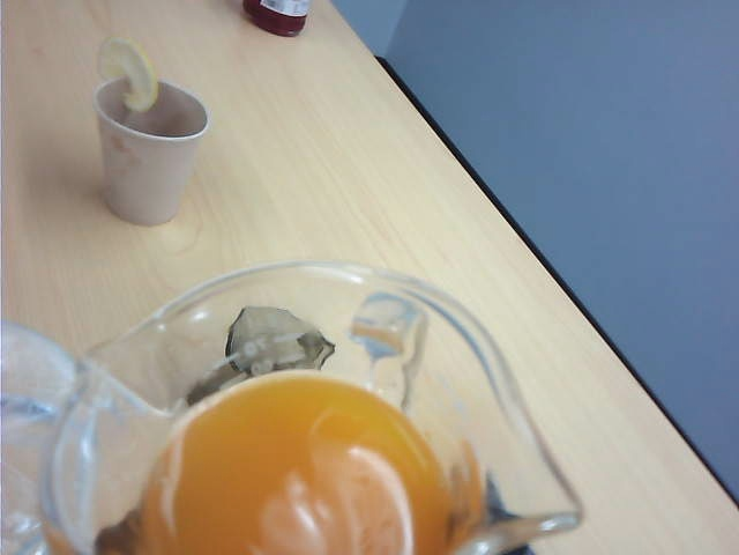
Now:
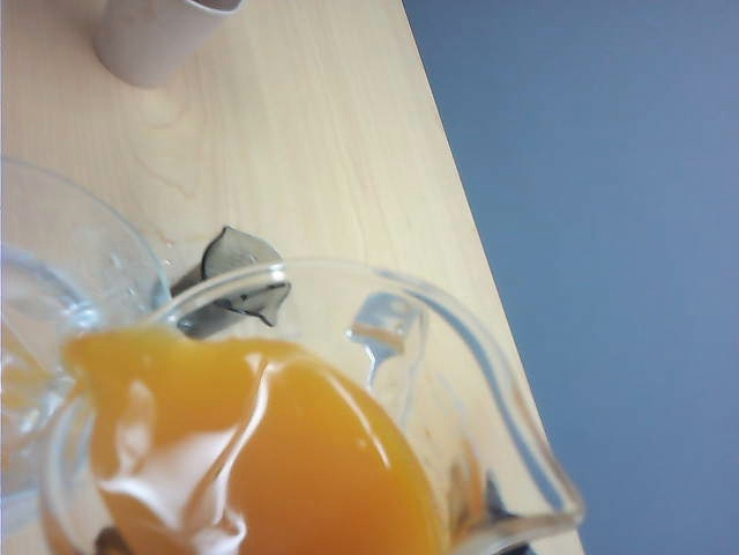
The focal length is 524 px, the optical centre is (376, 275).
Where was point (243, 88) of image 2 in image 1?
[248, 192]
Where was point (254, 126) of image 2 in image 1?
[266, 221]
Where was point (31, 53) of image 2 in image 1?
[56, 230]
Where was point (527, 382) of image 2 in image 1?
[629, 373]
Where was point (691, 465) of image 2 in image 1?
out of view
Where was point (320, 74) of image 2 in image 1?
[317, 154]
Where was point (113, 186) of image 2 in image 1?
[150, 316]
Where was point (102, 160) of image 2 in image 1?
[135, 297]
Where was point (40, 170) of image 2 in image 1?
[84, 324]
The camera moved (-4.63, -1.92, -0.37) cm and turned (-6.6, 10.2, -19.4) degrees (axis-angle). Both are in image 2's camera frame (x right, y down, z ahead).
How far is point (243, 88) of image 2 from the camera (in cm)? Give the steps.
Match in image 1: (248, 192)
Lens distortion: small
Without the rotation = (248, 192) rotated by (6.6, -10.2, 19.4) degrees = (189, 65)
Disparity in x = 189 - 243 = -54 px
Pixels from centre = 189 - 376 = -187 px
Depth = (focal length * move right - pixels from centre * move ahead) / disparity = (524 * (-4.63) - (-187) * (-0.37)) / (-54) = (-2426.12 - 69.19) / (-54) = -2495.31 / (-54) = 46.2 cm
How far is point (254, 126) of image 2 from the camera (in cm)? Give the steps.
Match in image 1: (266, 221)
Lens distortion: small
Without the rotation = (266, 221) rotated by (6.6, -10.2, 19.4) degrees = (199, 103)
Disparity in x = 199 - 254 = -55 px
Pixels from centre = 199 - 376 = -177 px
Depth = (focal length * move right - pixels from centre * move ahead) / disparity = (524 * (-4.63) - (-177) * (-0.37)) / (-55) = (-2426.12 - 65.49) / (-55) = -2491.61 / (-55) = 45.3 cm
